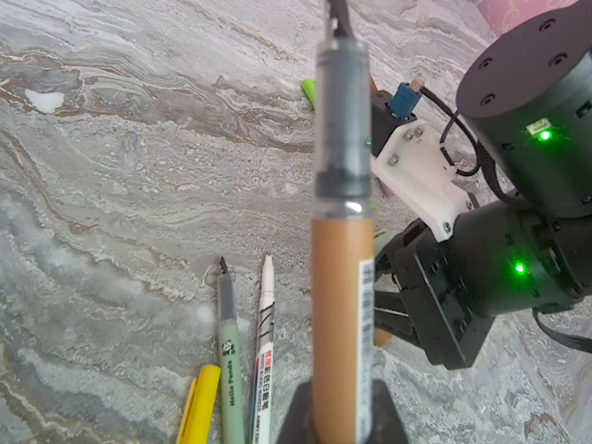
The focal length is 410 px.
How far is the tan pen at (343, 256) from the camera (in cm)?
7.5
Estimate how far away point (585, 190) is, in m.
0.160
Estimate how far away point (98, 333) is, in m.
0.220
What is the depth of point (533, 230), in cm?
20.1
